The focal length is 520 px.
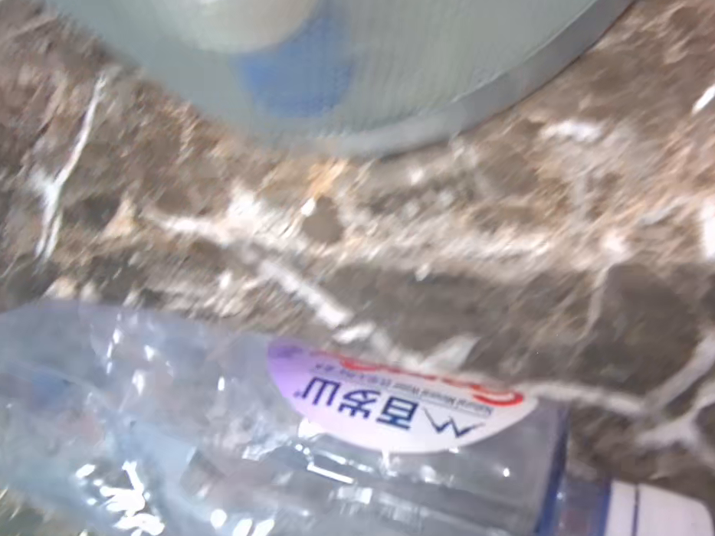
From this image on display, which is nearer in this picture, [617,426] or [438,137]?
[617,426]

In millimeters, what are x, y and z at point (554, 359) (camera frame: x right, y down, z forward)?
(53, 23, 131)

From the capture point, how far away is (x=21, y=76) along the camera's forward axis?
26.0cm

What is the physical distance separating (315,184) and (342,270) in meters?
0.031

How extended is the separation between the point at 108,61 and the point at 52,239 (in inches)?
2.79

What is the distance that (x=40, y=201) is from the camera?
0.235 metres

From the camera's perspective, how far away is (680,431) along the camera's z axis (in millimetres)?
113

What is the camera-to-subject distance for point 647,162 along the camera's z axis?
0.435 feet

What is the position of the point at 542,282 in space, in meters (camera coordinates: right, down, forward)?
(0.052, 0.004, 0.137)

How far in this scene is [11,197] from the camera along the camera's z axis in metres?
0.244

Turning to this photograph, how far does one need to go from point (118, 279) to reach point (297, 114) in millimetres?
101

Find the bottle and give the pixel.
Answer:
(270, 484)

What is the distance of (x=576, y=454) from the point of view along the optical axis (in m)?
0.122

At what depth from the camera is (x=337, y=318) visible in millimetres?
162

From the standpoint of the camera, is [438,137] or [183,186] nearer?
[438,137]

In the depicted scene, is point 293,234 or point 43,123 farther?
point 43,123

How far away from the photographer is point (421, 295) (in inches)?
5.98

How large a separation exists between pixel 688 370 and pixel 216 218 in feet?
0.511
